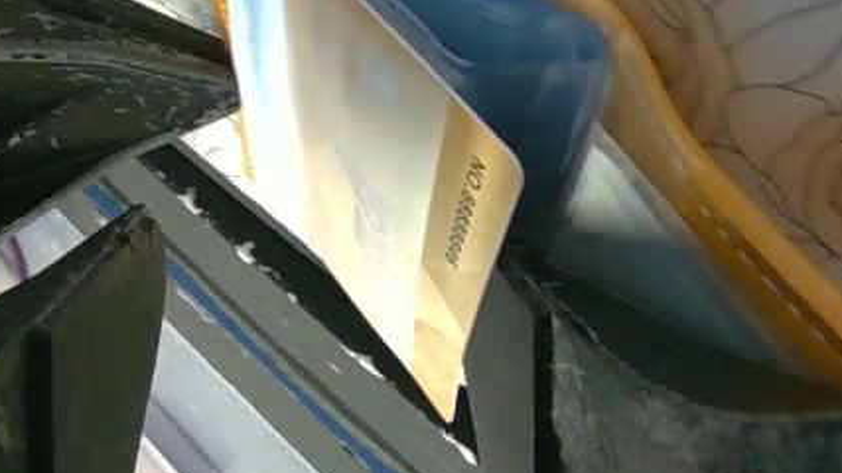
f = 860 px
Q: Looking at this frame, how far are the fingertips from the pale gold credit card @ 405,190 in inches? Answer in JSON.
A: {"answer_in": 1.0}
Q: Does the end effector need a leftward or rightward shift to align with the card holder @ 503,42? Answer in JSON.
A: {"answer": "right"}
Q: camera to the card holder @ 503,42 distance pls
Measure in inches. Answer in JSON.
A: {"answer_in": 4.2}
